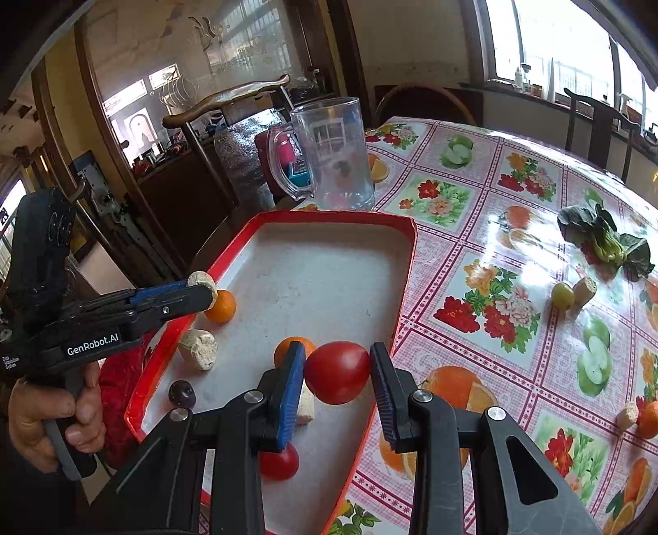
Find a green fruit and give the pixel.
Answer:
(562, 295)

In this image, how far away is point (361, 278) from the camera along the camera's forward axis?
9.62 inches

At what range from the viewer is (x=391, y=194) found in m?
0.341

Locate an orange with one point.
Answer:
(649, 420)

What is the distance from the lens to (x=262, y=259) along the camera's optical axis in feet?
0.966

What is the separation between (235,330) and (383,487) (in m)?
0.190

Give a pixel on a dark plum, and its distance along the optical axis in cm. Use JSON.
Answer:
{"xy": [182, 394], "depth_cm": 17.0}

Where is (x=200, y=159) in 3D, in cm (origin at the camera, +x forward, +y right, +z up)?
(55.3, -36.2, 33.2)

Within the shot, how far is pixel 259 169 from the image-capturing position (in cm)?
65.7

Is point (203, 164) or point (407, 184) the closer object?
point (407, 184)

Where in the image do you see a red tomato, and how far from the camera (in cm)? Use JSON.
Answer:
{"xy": [337, 373], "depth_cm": 10.6}

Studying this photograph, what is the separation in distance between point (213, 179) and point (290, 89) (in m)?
0.900

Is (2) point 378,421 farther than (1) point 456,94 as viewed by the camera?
No

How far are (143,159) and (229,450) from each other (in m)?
1.366

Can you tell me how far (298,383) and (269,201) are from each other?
17.76 inches

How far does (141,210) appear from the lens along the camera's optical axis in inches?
33.58

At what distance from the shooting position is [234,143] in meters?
0.577

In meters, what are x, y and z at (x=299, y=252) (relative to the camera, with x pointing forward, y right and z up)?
(0.289, -0.041, 0.036)

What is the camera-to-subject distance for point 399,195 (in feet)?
1.099

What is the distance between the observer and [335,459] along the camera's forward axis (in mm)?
141
